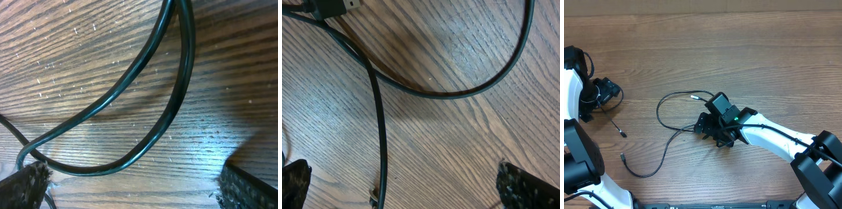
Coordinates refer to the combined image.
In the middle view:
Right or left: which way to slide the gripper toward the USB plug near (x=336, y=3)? left
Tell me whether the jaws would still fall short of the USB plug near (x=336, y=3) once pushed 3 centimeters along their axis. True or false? True.
